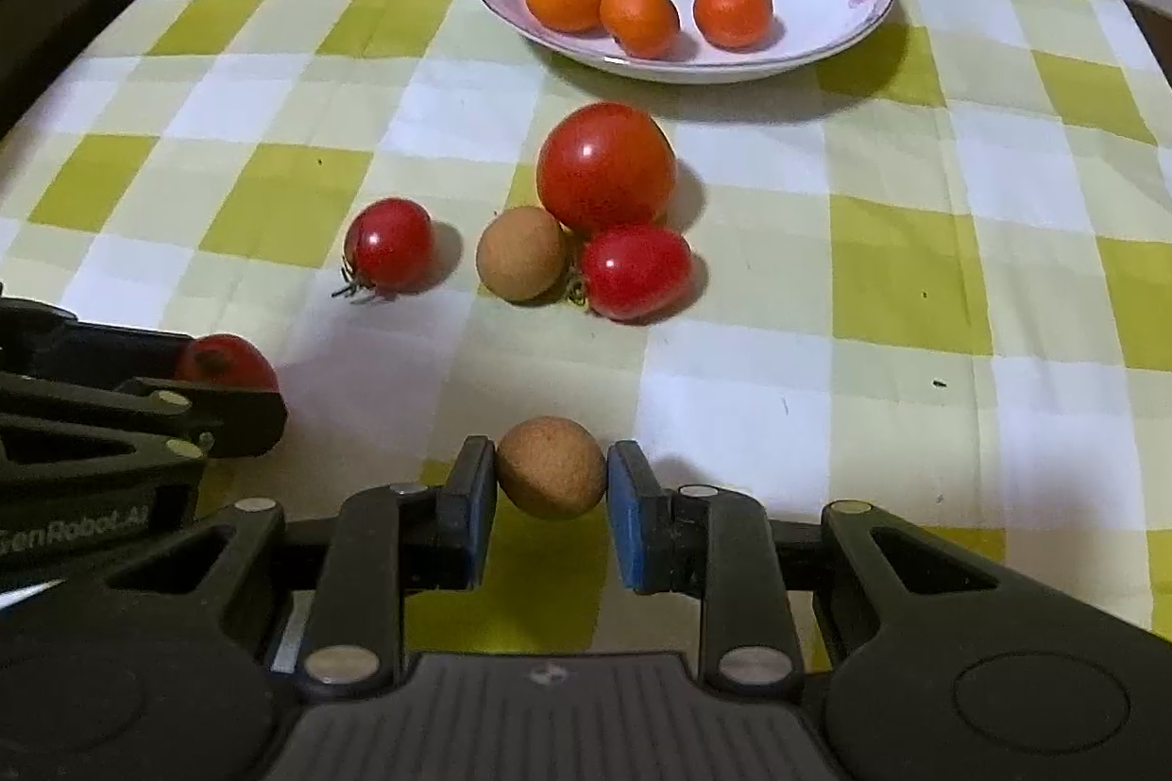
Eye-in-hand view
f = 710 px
Does the red cherry tomato at 606,167 fail to be nearer the lens than the tan round fruit at 549,466?
yes

If this photo were converted to a disparity image with closer points shown lighter, which would be darker, the red cherry tomato at 606,167 or the tan round fruit at 549,466?
the red cherry tomato

